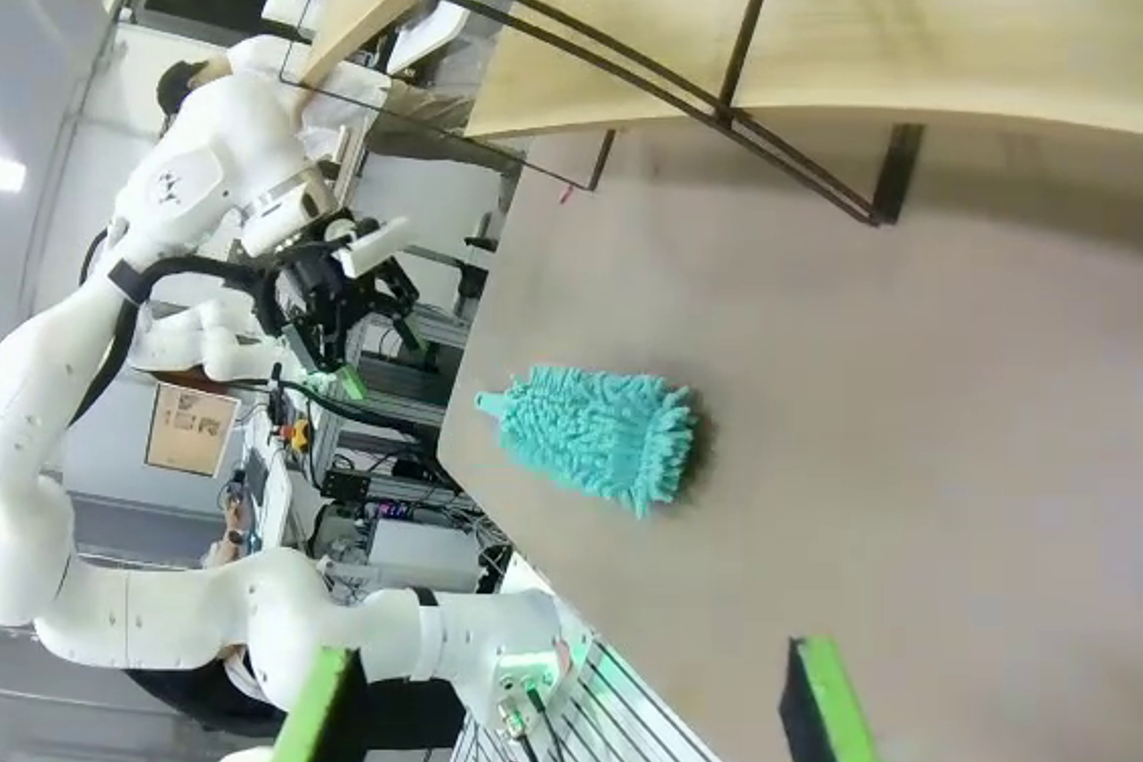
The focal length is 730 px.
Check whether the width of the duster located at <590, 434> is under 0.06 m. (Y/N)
N
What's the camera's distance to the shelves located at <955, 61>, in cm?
about 23.6 cm
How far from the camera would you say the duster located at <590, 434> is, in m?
about 0.624 m
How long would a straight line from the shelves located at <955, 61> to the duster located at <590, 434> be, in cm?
about 43.3 cm
